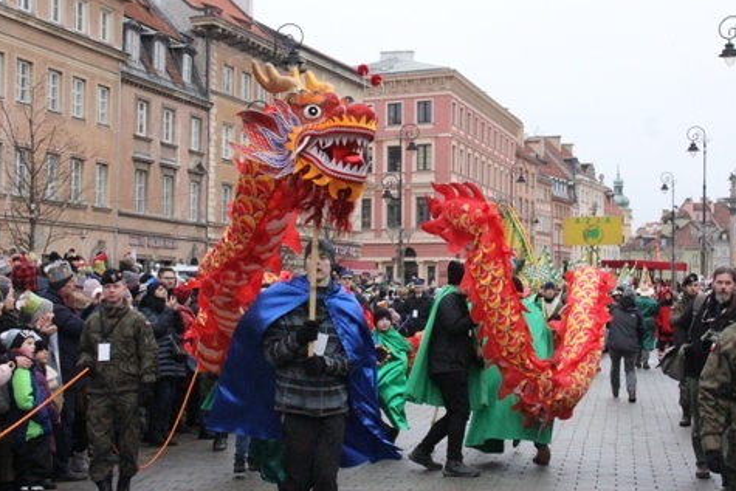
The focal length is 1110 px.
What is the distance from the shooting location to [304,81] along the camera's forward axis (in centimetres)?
784

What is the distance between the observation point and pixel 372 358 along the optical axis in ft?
25.5

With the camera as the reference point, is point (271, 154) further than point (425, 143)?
No

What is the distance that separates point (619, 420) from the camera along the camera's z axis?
15070 mm

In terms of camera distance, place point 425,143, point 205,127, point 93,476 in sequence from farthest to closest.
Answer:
1. point 425,143
2. point 205,127
3. point 93,476

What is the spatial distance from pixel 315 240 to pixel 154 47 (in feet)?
123

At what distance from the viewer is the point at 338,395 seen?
717 cm

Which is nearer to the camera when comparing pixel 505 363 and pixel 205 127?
pixel 505 363

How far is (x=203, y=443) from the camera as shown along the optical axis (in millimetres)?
12893

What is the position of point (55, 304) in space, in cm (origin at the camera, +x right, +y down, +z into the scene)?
(-287, 54, 1028)

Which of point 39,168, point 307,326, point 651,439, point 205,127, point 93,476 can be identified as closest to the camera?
point 307,326

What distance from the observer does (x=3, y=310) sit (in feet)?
30.5

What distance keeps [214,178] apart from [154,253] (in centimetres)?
549

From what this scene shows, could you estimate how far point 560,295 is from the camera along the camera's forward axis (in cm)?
1971

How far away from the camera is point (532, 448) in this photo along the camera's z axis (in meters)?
12.5

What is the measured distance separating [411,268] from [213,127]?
29008mm

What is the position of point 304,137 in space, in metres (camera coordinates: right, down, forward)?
(-0.42, -0.72, 7.43)

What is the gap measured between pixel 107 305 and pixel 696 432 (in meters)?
5.26

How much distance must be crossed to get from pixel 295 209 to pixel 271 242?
872mm

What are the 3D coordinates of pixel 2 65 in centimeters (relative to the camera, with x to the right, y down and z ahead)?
(-1096, -539, 3351)

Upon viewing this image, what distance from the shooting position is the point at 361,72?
8.43 metres

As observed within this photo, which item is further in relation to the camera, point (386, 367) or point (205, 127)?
point (205, 127)

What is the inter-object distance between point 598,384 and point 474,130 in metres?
58.9
